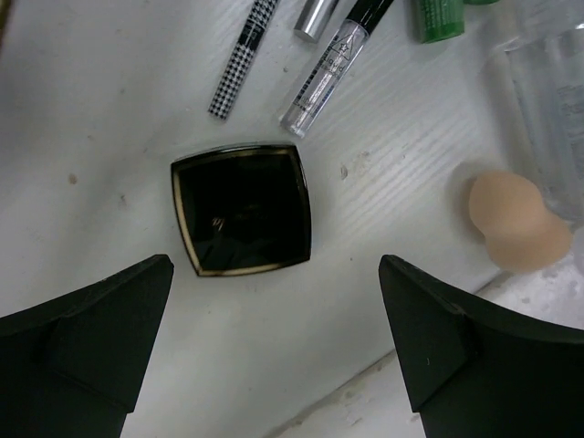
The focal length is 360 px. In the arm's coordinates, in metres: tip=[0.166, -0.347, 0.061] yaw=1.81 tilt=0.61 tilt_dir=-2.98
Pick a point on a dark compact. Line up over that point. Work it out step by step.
Dark compact: at (242, 203)
Going straight down, the gripper lands at: (279, 236)
Error right in the image ≈ -0.018 m
Error up in the image ≈ 0.019 m
Image right, in the arm's axes = (cos(yaw), sin(yaw)) = (cos(1.81), sin(1.81)) = (-0.237, 0.972)
Image up, in the arm's axes = (-sin(yaw), cos(yaw)) = (-0.972, -0.237)
Move = error right * image right + error up * image up = -0.018 * (-0.237, 0.972) + 0.019 * (-0.972, -0.237) = (-0.014, -0.022) m
Target = tip + move = (0.166, -0.347) + (-0.014, -0.022) = (0.152, -0.369) m
Length of the move = sqrt((-0.014)^2 + (-0.022)^2) = 0.026 m
Lined up to begin with (within 0.02 m)? 0.026 >= 0.02, so no
